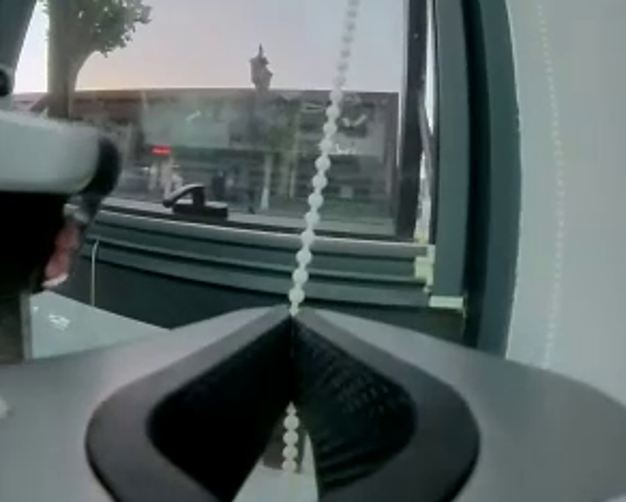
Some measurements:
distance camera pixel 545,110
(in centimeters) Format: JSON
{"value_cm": 21.7}

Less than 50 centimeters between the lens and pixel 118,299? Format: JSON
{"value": true}

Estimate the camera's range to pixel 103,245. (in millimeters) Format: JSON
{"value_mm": 362}

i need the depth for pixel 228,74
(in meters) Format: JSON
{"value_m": 0.420}

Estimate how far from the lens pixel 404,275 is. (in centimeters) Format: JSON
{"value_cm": 33.3}

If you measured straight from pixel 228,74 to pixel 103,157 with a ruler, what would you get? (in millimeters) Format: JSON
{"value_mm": 400}

